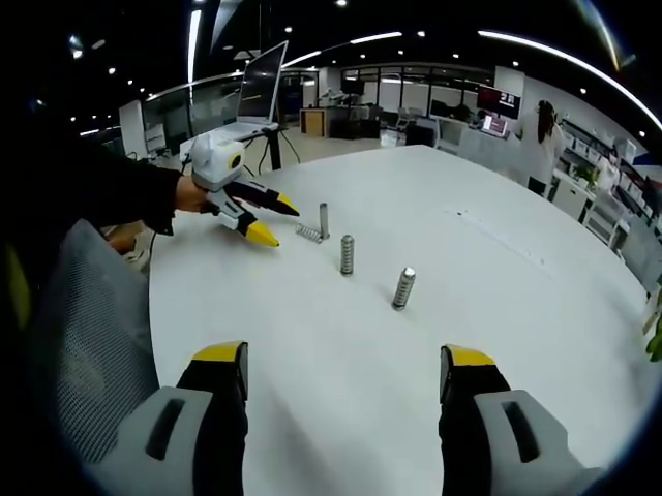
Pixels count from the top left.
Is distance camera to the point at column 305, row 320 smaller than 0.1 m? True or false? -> false
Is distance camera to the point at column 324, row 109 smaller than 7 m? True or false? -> true
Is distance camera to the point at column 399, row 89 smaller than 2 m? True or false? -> false
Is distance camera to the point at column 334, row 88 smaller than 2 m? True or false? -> false
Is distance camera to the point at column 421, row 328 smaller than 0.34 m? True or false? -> true
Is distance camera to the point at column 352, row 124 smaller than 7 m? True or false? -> true
